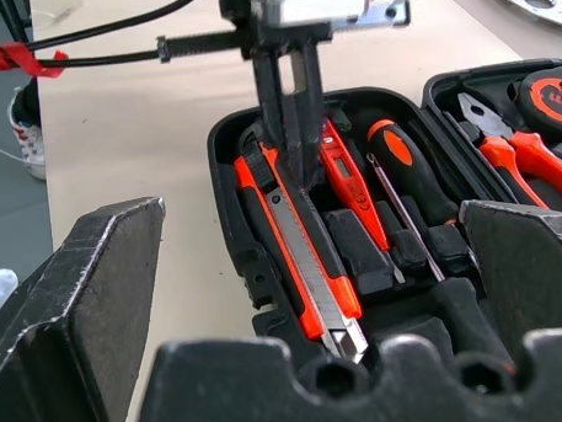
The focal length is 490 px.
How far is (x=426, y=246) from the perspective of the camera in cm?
25.1

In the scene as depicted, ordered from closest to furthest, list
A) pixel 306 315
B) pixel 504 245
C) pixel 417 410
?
pixel 417 410 < pixel 504 245 < pixel 306 315

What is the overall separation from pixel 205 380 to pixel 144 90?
0.347m

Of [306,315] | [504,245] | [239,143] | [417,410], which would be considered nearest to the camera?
[417,410]

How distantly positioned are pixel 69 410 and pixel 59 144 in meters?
0.303

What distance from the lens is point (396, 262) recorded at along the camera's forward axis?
0.802 ft

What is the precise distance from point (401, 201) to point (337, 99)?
0.300 feet

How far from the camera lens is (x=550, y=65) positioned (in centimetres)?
34.9

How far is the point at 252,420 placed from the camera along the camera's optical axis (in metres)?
0.046

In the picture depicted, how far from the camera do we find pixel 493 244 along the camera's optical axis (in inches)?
3.60

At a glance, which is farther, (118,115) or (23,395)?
(118,115)

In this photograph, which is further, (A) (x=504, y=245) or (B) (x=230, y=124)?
(B) (x=230, y=124)

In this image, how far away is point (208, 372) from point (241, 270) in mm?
198

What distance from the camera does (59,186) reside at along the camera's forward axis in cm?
30.7

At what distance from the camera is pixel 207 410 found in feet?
0.154

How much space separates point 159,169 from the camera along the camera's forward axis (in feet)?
1.027

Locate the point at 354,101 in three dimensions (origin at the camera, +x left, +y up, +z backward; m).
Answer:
(-0.050, 0.073, -0.325)

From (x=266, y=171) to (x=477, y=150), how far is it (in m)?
0.123

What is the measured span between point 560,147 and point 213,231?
0.217 m

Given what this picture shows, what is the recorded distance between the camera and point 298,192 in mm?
267

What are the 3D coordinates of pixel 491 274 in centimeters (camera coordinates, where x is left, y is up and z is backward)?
(-4.0, -1.2, -9.2)

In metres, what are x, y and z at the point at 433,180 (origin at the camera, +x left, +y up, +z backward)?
(-0.085, 0.017, -0.273)

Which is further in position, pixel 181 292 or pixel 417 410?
pixel 181 292
